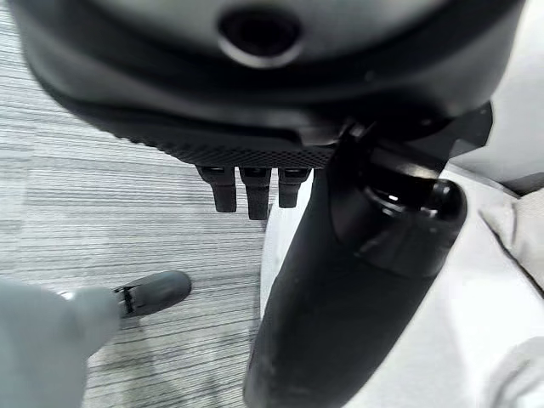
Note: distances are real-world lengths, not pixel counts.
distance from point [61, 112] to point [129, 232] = 32.2 centimetres
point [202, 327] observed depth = 56.2 centimetres
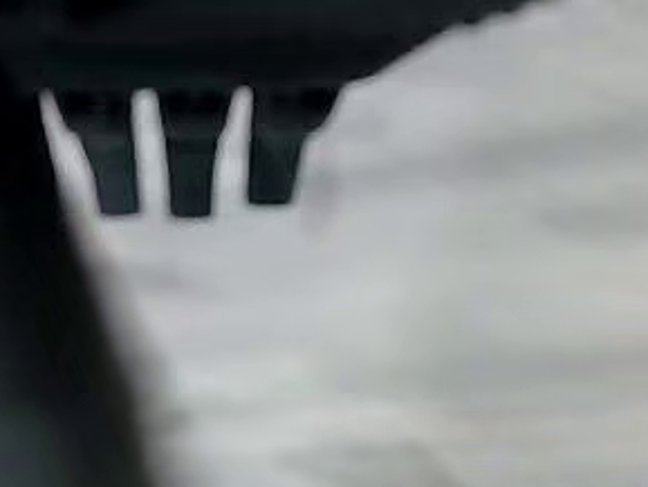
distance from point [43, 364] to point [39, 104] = 2.9 centimetres
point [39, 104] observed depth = 7.1 centimetres
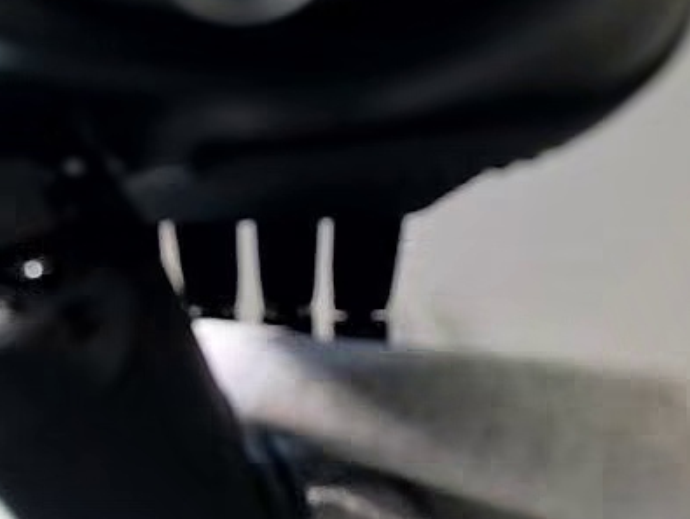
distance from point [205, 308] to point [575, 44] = 8.9 centimetres
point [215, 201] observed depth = 7.1 centimetres
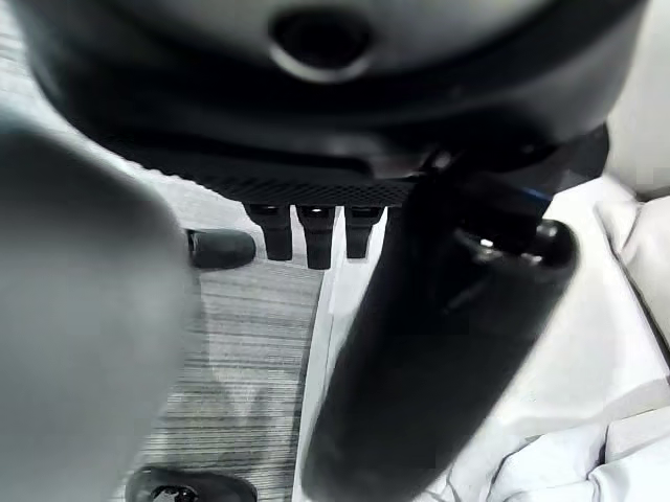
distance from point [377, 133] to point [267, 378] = 61.4 centimetres
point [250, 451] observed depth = 57.1 centimetres
